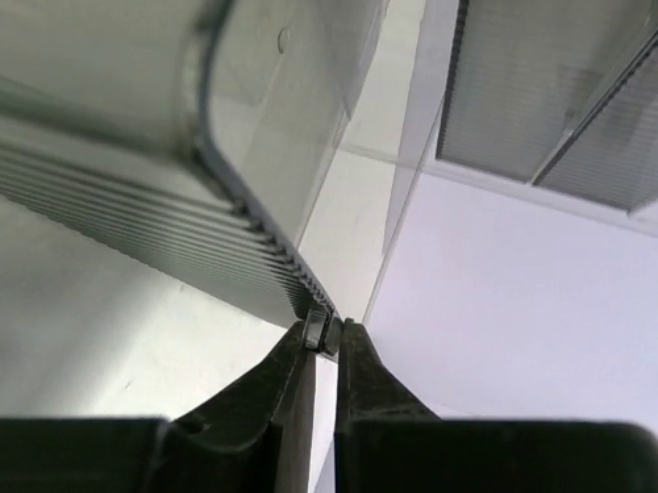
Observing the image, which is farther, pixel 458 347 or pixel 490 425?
pixel 458 347

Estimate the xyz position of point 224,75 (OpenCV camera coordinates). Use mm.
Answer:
(-30, -50, 154)

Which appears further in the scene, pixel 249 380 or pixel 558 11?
pixel 558 11

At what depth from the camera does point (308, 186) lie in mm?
279

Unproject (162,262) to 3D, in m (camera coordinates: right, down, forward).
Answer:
(-0.044, 0.004, 0.140)

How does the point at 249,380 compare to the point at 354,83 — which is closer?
the point at 249,380

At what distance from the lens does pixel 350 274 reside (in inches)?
20.92

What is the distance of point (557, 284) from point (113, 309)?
645mm

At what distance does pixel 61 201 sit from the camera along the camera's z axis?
0.098 meters

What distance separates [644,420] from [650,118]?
2.772 ft

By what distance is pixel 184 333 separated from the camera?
17.9 cm

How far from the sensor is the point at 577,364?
77.8cm

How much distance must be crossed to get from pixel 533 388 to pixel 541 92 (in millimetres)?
804

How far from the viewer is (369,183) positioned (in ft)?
1.597

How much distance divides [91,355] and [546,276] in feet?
2.097

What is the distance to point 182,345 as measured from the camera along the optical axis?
0.593 feet

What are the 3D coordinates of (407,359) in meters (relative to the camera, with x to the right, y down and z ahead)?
(0.145, 0.209, 0.941)

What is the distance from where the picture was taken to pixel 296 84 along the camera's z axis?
21.2 cm

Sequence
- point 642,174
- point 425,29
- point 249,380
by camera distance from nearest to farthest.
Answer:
point 249,380
point 642,174
point 425,29

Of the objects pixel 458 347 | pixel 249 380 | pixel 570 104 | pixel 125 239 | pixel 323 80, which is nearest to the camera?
pixel 249 380

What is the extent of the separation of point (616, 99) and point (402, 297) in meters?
0.657

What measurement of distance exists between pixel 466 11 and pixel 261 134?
8.2 cm

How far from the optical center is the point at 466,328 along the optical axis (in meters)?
0.807
